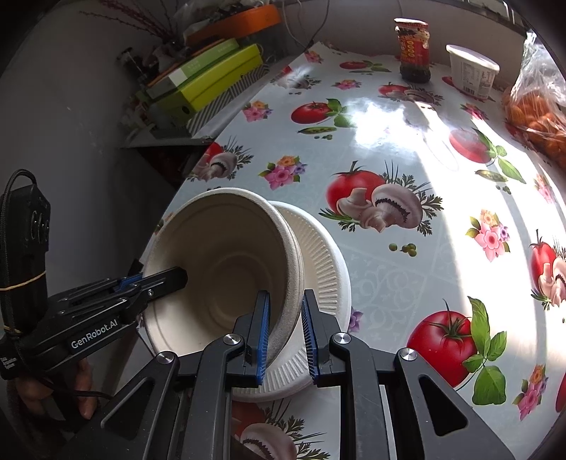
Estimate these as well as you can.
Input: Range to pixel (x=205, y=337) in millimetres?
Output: 153 millimetres
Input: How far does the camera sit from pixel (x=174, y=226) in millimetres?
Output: 156 millimetres
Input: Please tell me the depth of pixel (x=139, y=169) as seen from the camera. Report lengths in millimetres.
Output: 847 millimetres
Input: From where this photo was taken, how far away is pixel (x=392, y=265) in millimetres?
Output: 166 millimetres
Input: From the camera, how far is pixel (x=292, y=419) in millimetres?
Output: 131 millimetres
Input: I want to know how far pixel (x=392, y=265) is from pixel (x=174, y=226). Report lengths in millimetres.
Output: 180 millimetres
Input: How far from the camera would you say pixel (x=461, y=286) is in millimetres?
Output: 134 millimetres
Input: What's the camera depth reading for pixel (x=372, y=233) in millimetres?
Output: 185 millimetres
